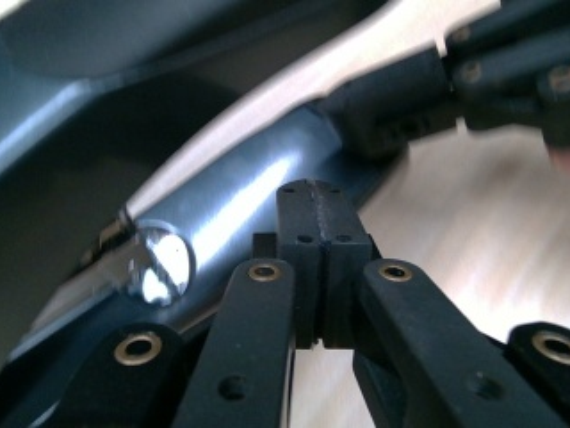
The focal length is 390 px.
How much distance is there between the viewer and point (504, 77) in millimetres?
101

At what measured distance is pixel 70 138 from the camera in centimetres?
6.5

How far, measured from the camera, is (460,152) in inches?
6.43

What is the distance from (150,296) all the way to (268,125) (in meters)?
0.076

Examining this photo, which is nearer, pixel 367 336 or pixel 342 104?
pixel 367 336

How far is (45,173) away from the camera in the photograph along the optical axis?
65 millimetres

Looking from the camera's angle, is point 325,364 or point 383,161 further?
point 383,161

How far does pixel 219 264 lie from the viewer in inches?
4.76

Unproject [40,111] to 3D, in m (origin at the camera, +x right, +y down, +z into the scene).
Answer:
(-0.039, -0.017, 0.062)

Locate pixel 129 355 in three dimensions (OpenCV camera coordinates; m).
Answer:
(-0.024, 0.022, 0.059)

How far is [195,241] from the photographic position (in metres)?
0.126

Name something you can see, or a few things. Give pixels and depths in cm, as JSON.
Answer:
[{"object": "bright rivet", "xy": [157, 264], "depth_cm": 11.8}]

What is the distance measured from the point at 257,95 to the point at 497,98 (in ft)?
0.351

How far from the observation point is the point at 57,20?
65 mm

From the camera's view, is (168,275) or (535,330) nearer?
(535,330)

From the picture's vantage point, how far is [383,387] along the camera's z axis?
0.235 feet

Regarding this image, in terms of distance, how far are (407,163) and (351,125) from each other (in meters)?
0.037

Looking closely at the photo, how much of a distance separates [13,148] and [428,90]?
10.7 centimetres
